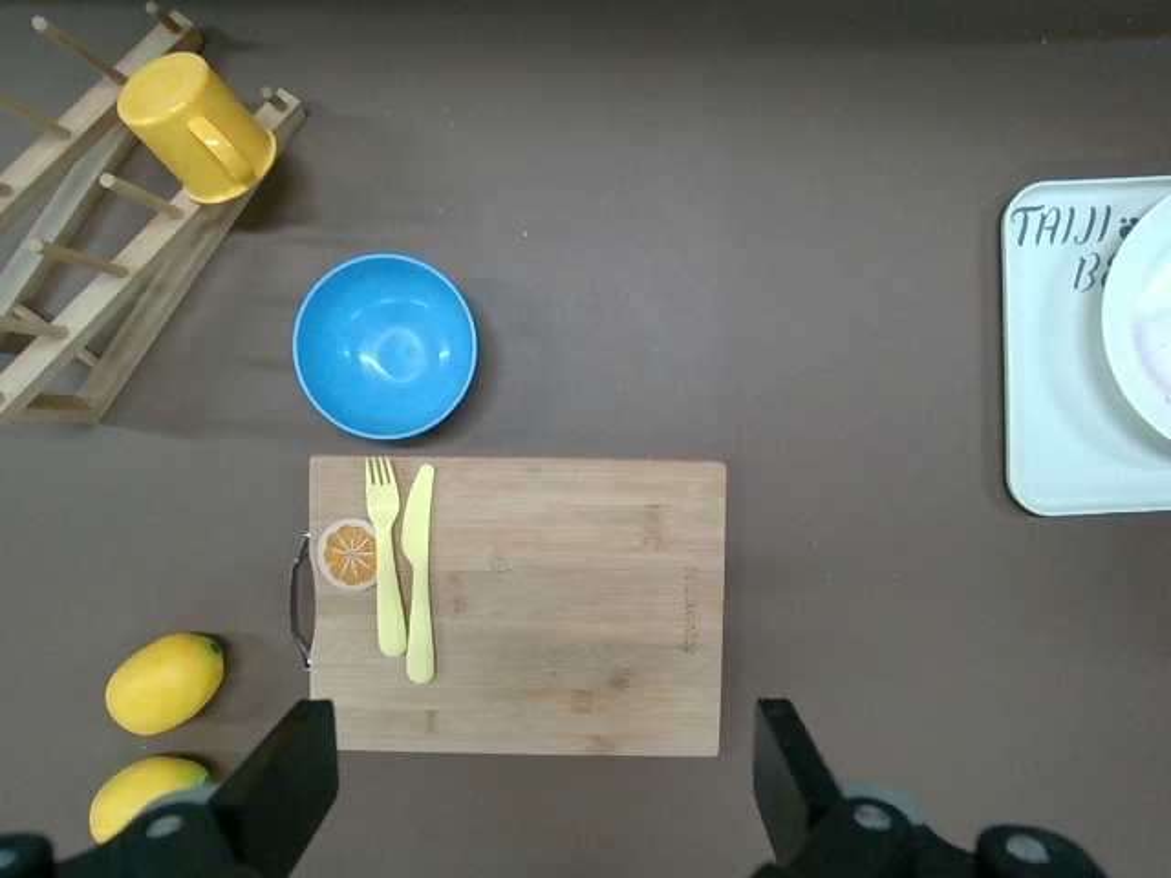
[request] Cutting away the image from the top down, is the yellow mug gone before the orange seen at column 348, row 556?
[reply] Yes.
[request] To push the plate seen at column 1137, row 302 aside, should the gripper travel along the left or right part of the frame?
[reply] Right.
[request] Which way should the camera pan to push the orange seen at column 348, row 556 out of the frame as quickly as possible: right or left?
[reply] Right.
